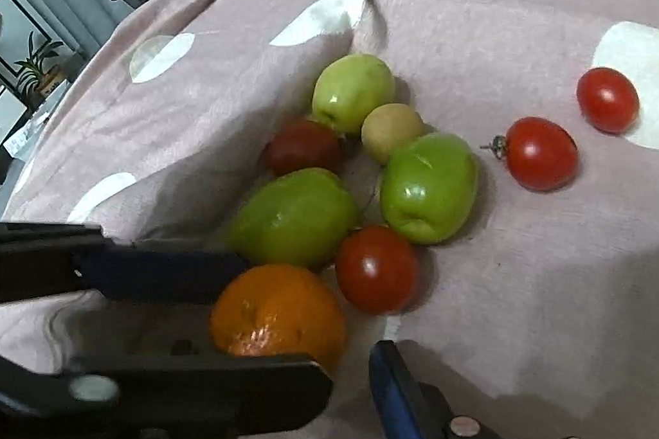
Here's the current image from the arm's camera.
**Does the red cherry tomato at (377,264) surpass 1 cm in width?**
Yes

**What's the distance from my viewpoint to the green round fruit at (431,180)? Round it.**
11 cm

